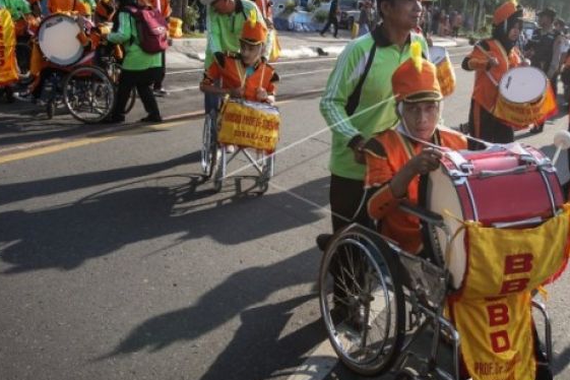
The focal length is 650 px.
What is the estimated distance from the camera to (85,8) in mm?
10409

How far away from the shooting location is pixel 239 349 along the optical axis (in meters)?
3.56

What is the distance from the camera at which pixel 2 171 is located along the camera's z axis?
20.2 ft

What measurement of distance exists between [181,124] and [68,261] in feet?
14.4

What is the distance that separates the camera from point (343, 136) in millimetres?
3486

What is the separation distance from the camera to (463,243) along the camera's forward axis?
8.29 feet

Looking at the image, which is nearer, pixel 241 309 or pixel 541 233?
pixel 541 233

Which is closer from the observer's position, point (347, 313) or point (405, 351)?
point (405, 351)

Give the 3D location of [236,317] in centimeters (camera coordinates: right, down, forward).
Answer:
(-29, 77, 390)

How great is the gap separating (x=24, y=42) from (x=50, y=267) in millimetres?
7342

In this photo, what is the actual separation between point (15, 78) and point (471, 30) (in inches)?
1867

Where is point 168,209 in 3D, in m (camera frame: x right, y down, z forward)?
(-1.00, 0.17, 5.59)

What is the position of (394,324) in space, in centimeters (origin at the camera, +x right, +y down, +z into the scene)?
(50, 61, 291)

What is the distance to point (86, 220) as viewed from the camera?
17.0ft

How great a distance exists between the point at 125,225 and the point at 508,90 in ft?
11.7

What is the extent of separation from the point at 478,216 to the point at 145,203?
12.1ft

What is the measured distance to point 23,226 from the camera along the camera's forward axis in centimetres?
499

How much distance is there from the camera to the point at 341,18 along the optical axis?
3091 cm

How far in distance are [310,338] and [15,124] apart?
5.71m

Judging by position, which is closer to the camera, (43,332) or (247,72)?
(43,332)

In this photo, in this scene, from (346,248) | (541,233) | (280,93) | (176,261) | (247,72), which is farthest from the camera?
(280,93)

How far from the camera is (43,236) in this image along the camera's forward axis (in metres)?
4.83

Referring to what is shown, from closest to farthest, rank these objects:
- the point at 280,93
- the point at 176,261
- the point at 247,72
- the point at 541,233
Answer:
the point at 541,233
the point at 176,261
the point at 247,72
the point at 280,93
